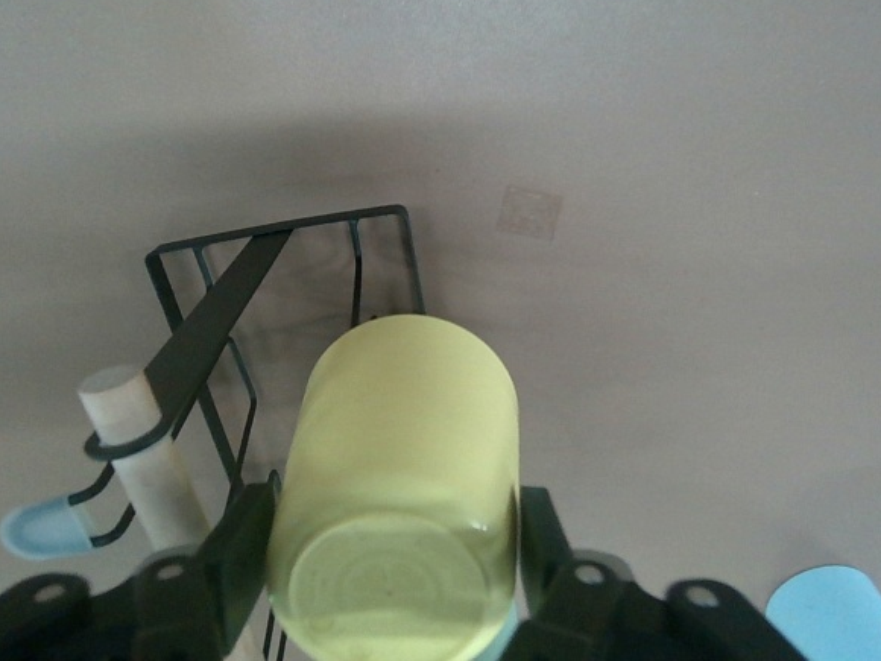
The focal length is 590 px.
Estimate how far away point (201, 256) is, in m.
0.298
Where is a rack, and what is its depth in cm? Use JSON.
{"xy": [178, 373], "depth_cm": 15.9}
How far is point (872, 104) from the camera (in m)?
0.282
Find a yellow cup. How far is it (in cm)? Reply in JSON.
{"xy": [394, 547], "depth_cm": 12.8}
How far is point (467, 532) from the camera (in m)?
0.127
